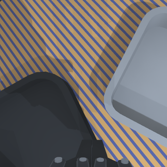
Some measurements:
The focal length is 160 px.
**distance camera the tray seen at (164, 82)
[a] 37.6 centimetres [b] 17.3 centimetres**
[b] 17.3 centimetres

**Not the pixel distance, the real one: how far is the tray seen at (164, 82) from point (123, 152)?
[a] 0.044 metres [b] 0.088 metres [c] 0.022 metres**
[b] 0.088 metres

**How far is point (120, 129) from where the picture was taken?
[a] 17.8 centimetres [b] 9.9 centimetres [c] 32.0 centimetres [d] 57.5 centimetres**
[a] 17.8 centimetres

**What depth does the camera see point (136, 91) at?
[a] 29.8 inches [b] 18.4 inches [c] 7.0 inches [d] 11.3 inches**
[c] 7.0 inches

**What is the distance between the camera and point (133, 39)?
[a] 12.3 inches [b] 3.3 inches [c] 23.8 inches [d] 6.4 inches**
[d] 6.4 inches

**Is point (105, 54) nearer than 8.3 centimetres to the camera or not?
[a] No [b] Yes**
[a] No

